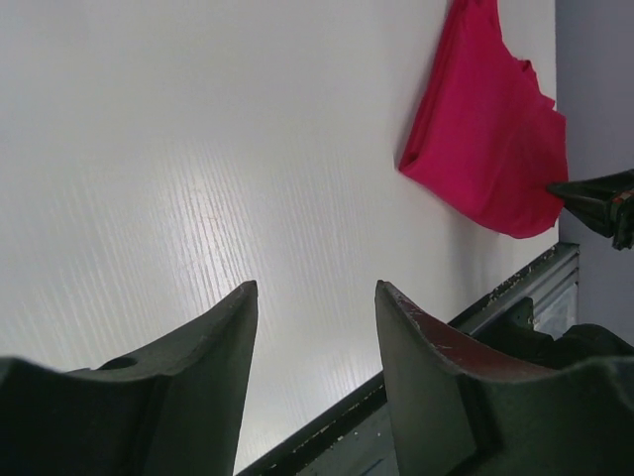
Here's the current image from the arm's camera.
Q1. How do point (36, 56) and point (307, 126) compare, which is closer to the camera?
A1. point (36, 56)

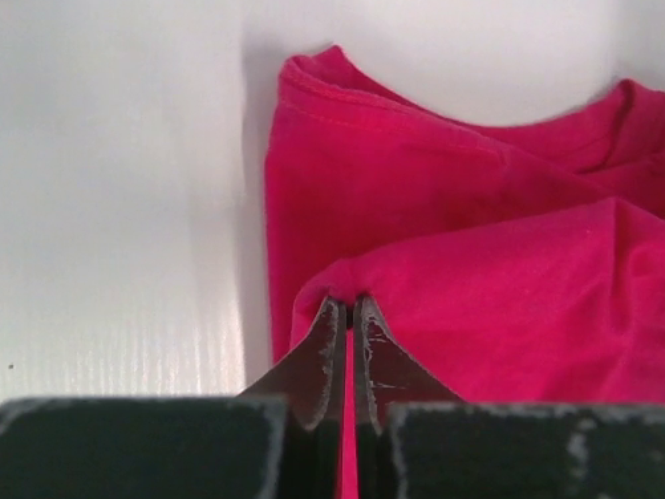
Q2. How do point (290, 74) and point (491, 222) compare, which is closer to the camera?
A2. point (290, 74)

